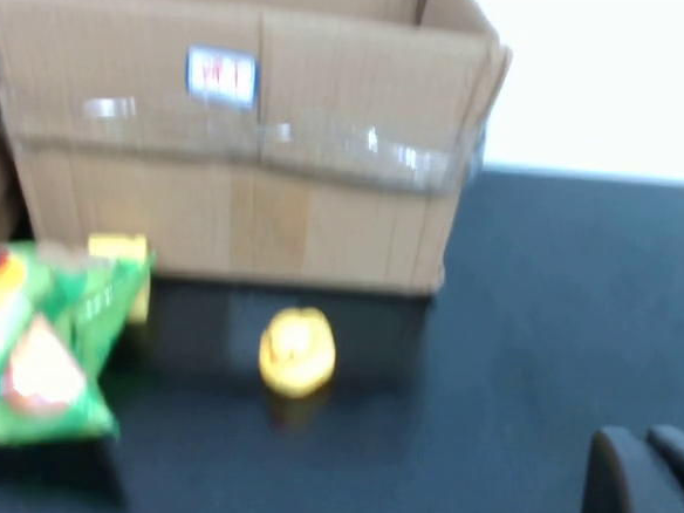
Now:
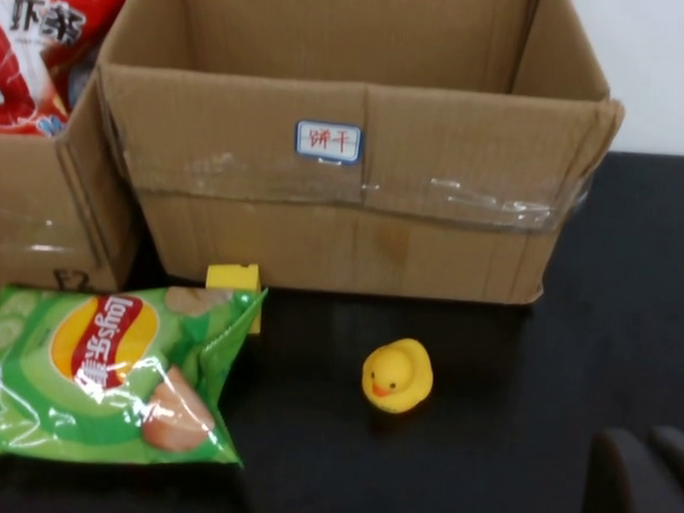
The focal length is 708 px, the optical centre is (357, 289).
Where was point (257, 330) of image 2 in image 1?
[142, 314]
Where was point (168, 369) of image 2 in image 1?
[34, 315]
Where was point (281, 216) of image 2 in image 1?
[172, 175]
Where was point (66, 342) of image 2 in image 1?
out of view
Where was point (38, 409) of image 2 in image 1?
out of view
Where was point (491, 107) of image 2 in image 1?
[387, 40]
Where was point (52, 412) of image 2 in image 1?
out of view
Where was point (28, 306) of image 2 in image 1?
out of view
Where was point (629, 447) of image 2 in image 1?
on the gripper
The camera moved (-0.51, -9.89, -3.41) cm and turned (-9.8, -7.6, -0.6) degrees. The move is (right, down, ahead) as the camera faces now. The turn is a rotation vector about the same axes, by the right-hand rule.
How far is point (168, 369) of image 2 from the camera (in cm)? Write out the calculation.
In image 1: (34, 315)
Lens distortion: small
Without the rotation = (34, 315) rotated by (9.8, 7.6, 0.6) degrees = (140, 192)
Parallax in y = 192 - 369 = -177 px
Pixels from centre = 192 - 289 = -97 px
Depth = (focal length × move down - pixels from centre × move ahead) / parallax = (708 × (-9.89) - (-97) × (-3.41)) / (-177) = (-7002.12 - 330.77) / (-177) = -7332.89 / (-177) = 41.4 cm
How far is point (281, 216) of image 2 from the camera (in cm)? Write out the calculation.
In image 1: (172, 175)
Lens distortion: small
Without the rotation = (172, 175) rotated by (9.8, 7.6, 0.6) degrees = (266, 49)
Parallax in y = 49 - 216 = -167 px
Pixels from centre = 49 - 289 = -240 px
Depth = (focal length × move down - pixels from centre × move ahead) / parallax = (708 × (-9.89) - (-240) × (-3.41)) / (-167) = (-7002.12 - 818.4) / (-167) = -7820.52 / (-167) = 46.8 cm
